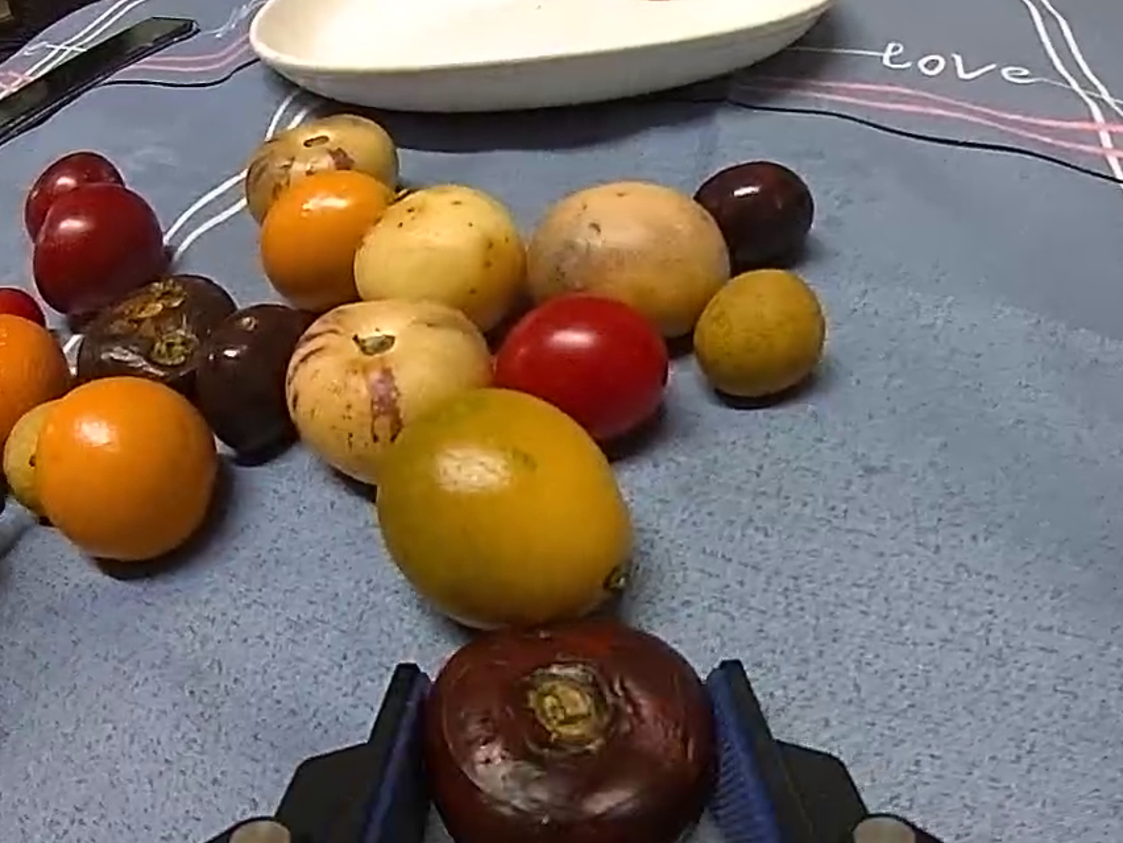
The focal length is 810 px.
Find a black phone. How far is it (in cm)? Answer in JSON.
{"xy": [40, 99], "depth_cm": 36.1}
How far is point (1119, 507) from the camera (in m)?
0.14
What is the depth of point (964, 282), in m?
0.18
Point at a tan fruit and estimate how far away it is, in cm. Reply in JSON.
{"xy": [369, 367], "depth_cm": 14.2}
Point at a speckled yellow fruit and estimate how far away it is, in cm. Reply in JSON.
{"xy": [501, 504], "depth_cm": 11.7}
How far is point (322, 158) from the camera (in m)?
0.20
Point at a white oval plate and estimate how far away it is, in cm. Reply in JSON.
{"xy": [421, 21], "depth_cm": 33.6}
